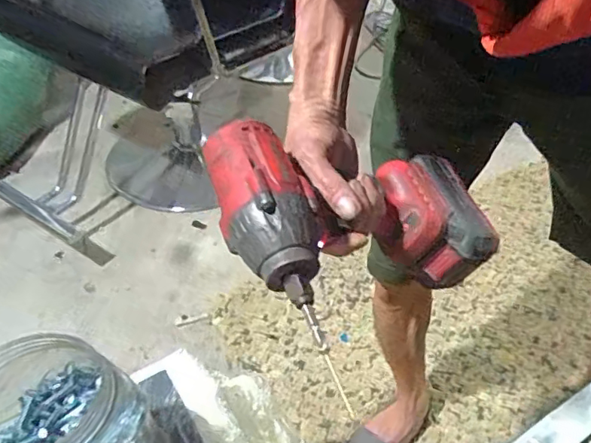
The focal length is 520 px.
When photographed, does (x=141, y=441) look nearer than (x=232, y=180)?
No

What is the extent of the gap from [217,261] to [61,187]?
0.414 meters

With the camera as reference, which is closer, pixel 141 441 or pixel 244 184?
pixel 244 184

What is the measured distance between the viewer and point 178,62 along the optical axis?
1241 millimetres

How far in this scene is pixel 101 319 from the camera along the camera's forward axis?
4.188 ft

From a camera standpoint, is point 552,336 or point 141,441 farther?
point 552,336

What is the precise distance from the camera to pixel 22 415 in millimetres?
486

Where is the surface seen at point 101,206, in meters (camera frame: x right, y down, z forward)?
(-0.524, -0.035, 1.540)

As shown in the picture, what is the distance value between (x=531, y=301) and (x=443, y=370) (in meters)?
0.333

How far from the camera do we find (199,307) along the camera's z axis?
128.8 centimetres

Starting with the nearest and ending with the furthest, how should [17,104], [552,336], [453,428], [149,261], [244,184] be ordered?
1. [244,184]
2. [453,428]
3. [552,336]
4. [149,261]
5. [17,104]

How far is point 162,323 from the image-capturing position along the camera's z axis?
50.20 inches

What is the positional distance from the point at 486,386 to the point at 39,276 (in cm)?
110.9

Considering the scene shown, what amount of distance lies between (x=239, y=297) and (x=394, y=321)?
1.757 feet

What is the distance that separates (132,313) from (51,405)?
0.819 metres

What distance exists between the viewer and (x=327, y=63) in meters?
0.452

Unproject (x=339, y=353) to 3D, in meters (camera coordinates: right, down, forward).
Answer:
(0.103, 0.299, 1.144)

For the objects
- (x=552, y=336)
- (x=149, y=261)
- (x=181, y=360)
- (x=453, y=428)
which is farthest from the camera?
(x=149, y=261)

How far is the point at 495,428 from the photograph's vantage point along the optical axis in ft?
3.236

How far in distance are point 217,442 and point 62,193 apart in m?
1.024

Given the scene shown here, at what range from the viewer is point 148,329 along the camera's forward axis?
4.132 ft

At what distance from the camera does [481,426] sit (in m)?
0.994

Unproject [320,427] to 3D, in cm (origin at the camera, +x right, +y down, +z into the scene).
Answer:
(5.1, 41.0, 100.6)
